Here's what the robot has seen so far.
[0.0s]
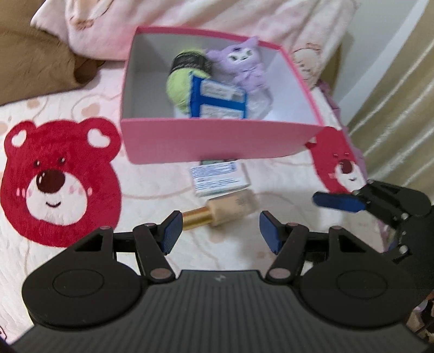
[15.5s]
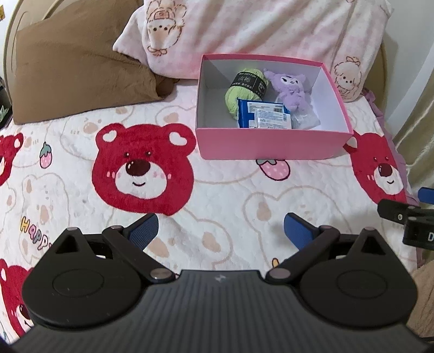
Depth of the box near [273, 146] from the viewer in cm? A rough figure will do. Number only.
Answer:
35
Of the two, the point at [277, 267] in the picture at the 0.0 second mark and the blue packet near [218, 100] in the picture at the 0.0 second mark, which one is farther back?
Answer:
blue packet near [218, 100] in the picture at the 0.0 second mark
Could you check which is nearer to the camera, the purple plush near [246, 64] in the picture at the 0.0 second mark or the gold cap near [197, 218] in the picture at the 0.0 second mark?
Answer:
gold cap
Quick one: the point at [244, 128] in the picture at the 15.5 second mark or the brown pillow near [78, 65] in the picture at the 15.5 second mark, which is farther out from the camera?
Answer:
brown pillow near [78, 65] in the picture at the 15.5 second mark
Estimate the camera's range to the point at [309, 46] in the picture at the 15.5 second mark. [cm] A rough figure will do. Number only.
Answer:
38
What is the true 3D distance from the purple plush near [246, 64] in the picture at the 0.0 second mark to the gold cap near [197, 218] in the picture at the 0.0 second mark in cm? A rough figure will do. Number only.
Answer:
26
